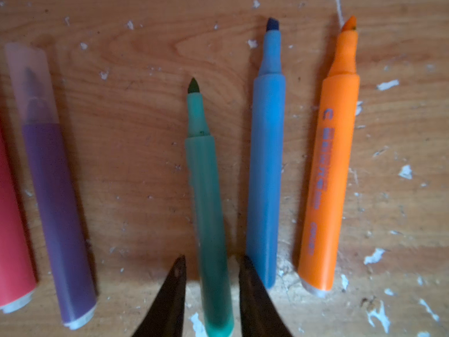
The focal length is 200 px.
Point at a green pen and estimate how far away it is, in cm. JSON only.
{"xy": [202, 175], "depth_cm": 9.3}
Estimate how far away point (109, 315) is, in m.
0.11
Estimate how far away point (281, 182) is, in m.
0.10
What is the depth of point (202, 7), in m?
0.10
